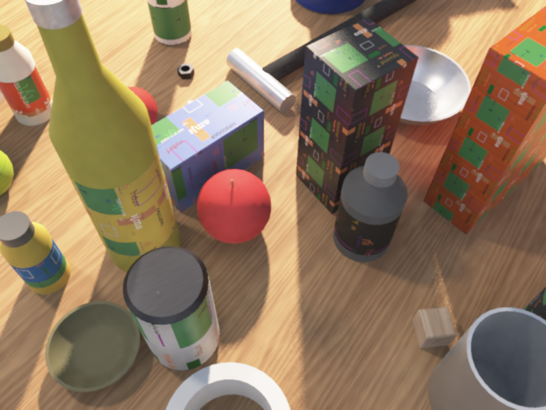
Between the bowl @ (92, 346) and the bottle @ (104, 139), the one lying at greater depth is the bowl.
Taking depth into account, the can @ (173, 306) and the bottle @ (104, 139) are 132 millimetres apart.
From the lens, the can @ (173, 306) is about 395 millimetres away.
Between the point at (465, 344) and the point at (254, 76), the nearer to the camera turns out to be the point at (465, 344).
